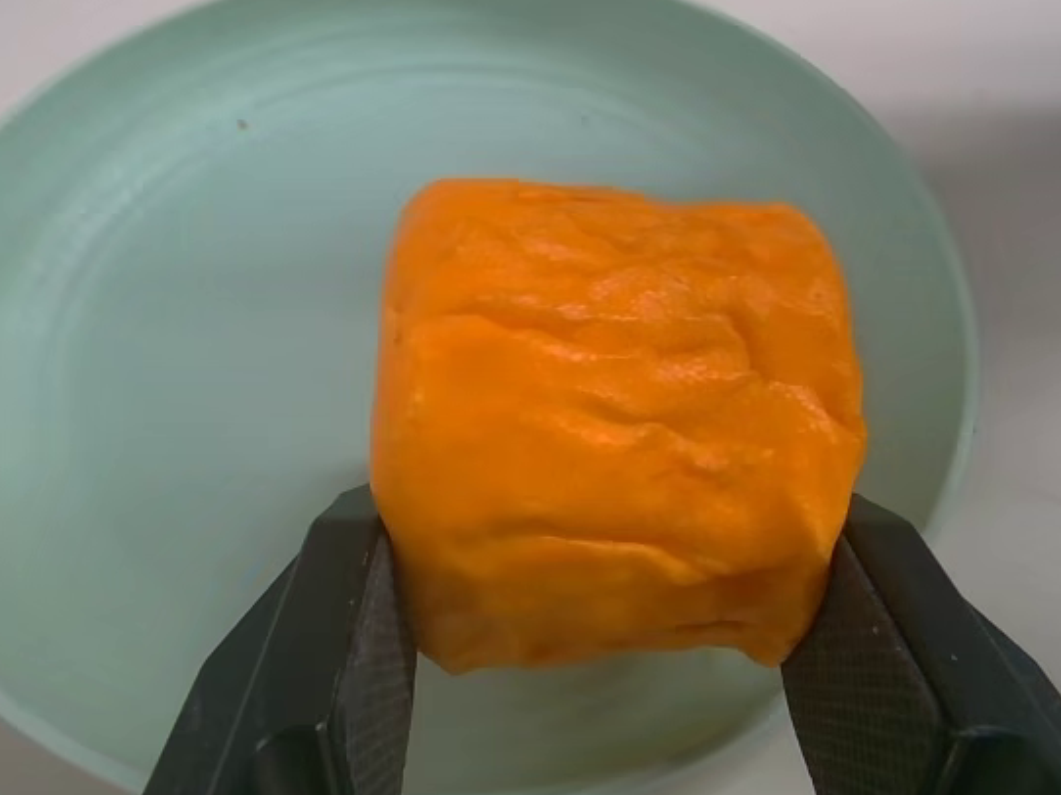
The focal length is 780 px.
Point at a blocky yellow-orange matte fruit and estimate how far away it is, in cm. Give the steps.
Position in the image: (617, 423)
Edge pixels: (372, 425), (862, 425)
Size in pixels = 862 − 372 = 490 px
Physical size ≈ 5.1 cm
Depth = focal length × physical size ÷ size in pixels = 780 × 5.1 ÷ 490 = 8.1 cm
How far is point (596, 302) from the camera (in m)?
0.082
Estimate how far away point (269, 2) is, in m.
0.196
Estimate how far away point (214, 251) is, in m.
0.169
